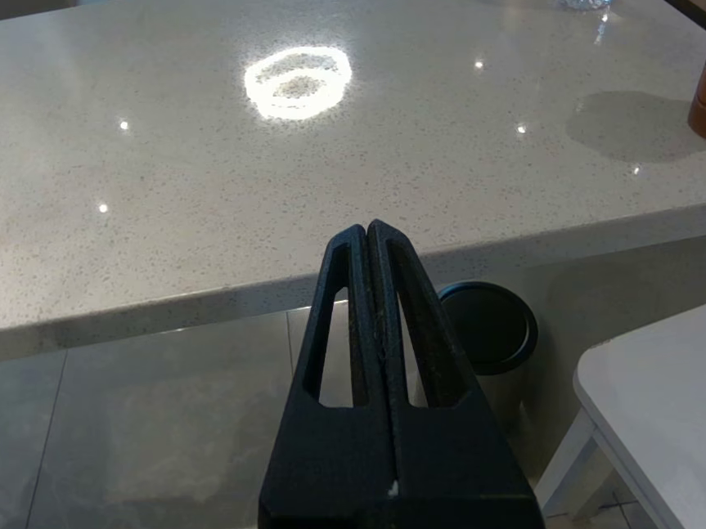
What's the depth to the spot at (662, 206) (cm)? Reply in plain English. Looks like 39.8 cm.
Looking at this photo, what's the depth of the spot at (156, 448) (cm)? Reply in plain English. That's 111.6 cm.
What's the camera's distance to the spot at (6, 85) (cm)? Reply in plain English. Estimated at 58.6 cm.
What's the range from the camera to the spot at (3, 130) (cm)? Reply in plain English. Around 52.4 cm.
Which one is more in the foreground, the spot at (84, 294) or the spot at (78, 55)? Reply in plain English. The spot at (84, 294) is nearer the lens.
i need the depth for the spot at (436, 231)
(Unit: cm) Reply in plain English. 39.3 cm or so.
